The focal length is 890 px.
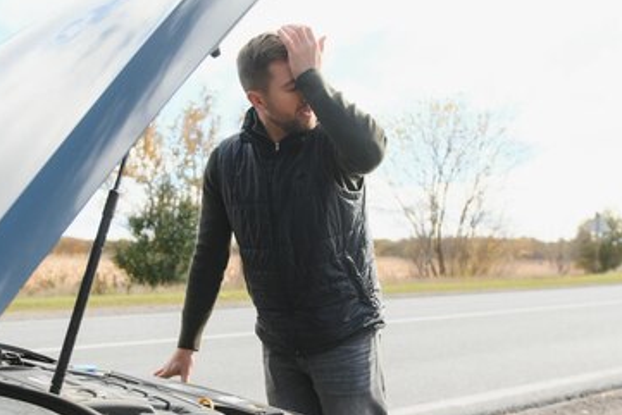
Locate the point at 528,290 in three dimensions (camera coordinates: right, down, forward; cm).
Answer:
(468, 180, 1974)

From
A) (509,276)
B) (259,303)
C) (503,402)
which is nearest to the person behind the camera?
(259,303)

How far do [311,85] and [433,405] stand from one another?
4596 mm

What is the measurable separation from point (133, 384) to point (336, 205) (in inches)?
32.6

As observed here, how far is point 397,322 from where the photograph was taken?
474 inches

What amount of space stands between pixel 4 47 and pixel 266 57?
788 mm

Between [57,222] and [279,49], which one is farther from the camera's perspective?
[279,49]

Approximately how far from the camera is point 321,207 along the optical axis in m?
2.72

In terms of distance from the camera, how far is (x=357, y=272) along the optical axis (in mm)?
2790

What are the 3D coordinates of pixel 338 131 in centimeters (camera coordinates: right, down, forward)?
(7, -20, 243)

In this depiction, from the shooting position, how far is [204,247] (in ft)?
10.4

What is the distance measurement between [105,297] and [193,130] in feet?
30.0

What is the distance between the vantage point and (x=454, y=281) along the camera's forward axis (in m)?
23.7

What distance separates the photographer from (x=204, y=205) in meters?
3.17

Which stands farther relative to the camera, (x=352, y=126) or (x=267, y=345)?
(x=267, y=345)

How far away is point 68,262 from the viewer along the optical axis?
15.1 metres

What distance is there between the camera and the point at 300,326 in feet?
9.28

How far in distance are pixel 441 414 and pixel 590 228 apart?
115ft

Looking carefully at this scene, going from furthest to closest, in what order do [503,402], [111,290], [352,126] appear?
[111,290] > [503,402] > [352,126]

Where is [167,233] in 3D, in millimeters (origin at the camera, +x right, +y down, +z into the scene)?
(-3552, 639, 21895)

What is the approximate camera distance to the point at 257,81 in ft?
8.78

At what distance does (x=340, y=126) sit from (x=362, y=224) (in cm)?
51
